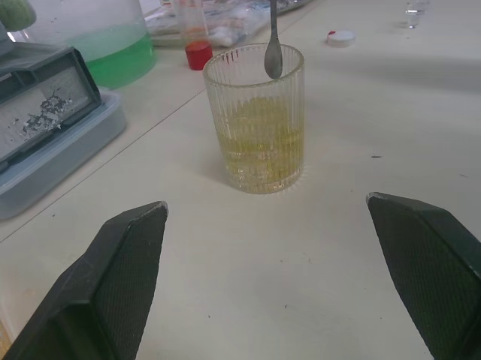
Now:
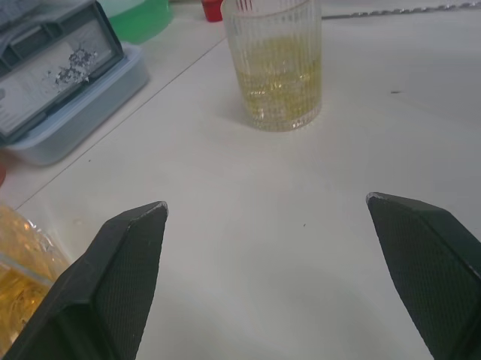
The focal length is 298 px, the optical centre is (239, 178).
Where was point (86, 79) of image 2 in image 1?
[58, 127]
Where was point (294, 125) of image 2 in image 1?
[276, 187]
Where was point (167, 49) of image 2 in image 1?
[148, 95]
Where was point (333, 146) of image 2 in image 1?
[315, 212]
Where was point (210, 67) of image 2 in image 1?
[190, 116]
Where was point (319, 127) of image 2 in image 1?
[301, 190]
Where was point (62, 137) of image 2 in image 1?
[24, 189]
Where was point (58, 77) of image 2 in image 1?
[26, 125]
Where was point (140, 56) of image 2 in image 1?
[119, 103]
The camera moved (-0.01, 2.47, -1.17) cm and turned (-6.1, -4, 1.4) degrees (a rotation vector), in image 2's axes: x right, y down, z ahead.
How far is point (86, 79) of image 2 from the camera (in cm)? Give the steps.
In image 1: (58, 127)
Lens distortion: small
With the camera's turn undone = (58, 127) rotated by (6.1, 4, -1.4) degrees = (80, 100)
Shift in y = 100 − 79 = 21 px
Pixels from centre = 100 − 178 = -78 px
Depth = (focal length × move down − pixels from centre × move ahead) ÷ shift = (298 × 2.47 − (-78) × (-1.17)) ÷ 21 = (736.06 − 91.26) ÷ 21 = 644.8 ÷ 21 = 30.7 cm
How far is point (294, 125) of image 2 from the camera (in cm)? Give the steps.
In image 1: (276, 187)
Lens distortion: small
With the camera's turn undone = (276, 187) rotated by (6.1, 4, -1.4) degrees = (297, 154)
Shift in y = 154 − 125 = 29 px
Pixels from centre = 154 − 178 = -24 px
Depth = (focal length × move down − pixels from centre × move ahead) ÷ shift = (298 × 2.47 − (-24) × (-1.17)) ÷ 29 = (736.06 − 28.08) ÷ 29 = 707.98 ÷ 29 = 24.4 cm
